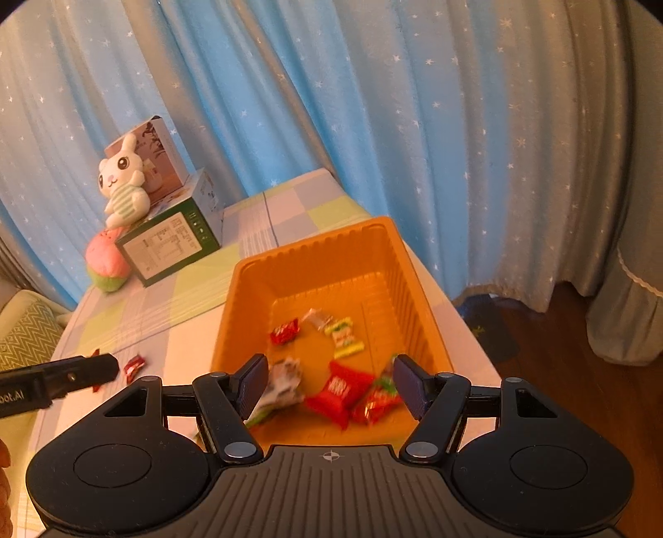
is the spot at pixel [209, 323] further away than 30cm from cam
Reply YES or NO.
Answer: YES
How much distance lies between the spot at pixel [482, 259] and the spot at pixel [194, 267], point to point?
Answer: 98.5cm
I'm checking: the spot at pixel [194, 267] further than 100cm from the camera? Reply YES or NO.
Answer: NO
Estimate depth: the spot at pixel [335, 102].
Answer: 70.7cm
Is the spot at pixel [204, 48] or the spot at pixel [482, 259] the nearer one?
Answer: the spot at pixel [204, 48]
